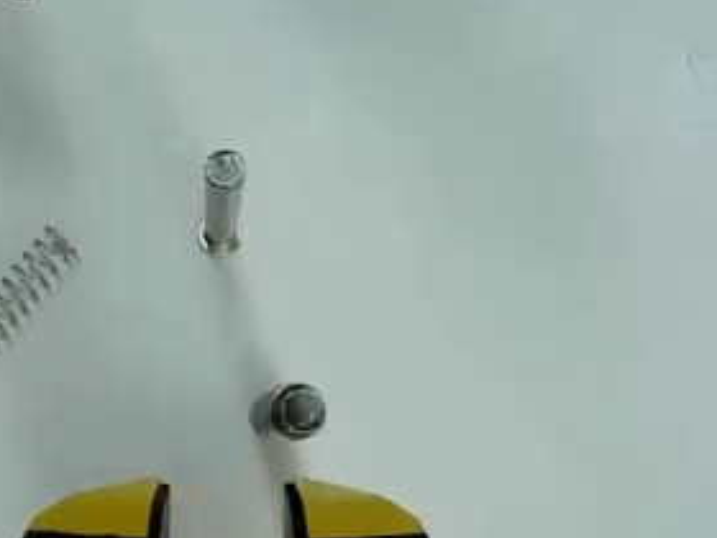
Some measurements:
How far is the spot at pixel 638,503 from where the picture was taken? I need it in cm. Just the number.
22

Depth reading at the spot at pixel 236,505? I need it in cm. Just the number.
17

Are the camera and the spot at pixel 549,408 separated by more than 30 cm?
no

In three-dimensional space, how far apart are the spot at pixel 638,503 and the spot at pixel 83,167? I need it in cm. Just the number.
29

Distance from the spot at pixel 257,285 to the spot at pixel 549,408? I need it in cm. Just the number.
13

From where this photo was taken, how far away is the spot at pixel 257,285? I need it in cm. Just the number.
20

